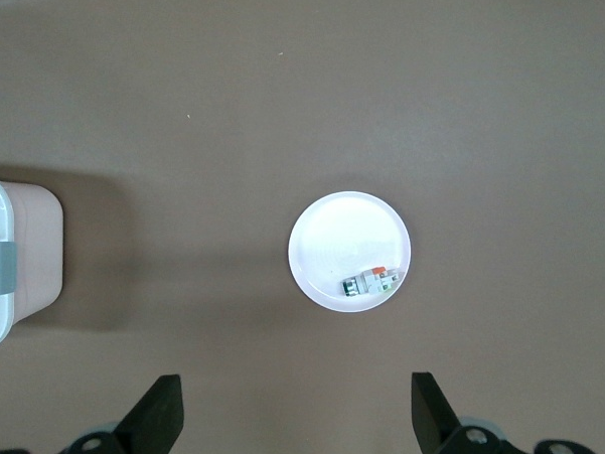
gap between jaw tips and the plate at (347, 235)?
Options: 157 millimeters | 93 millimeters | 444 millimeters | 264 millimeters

444 millimeters

